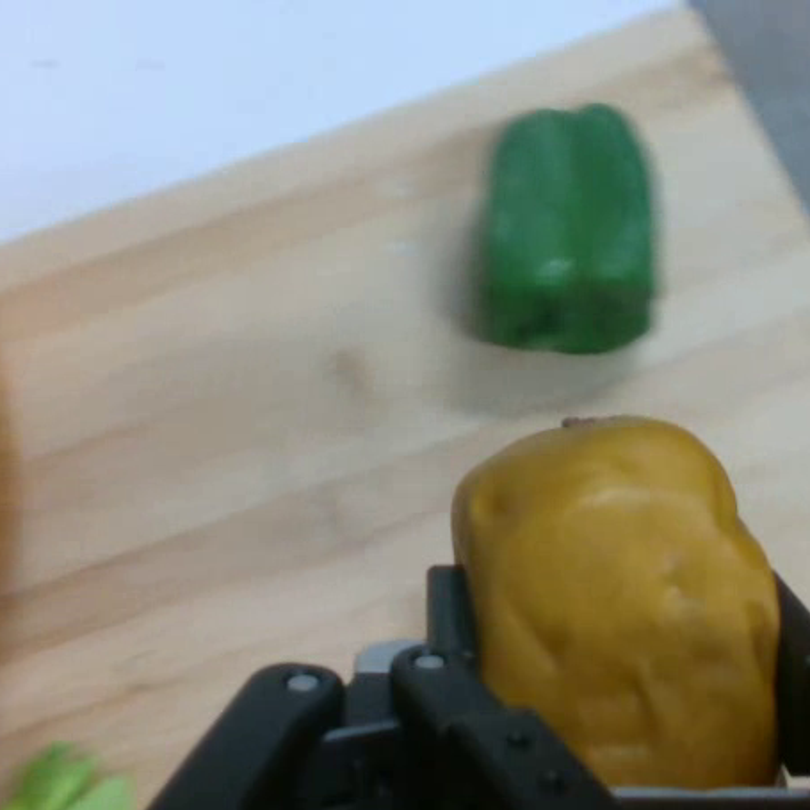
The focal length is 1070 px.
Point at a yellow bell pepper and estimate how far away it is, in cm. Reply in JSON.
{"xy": [625, 597], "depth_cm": 15.4}
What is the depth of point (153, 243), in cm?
43.3
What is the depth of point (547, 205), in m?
0.360
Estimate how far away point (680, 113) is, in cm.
43.9
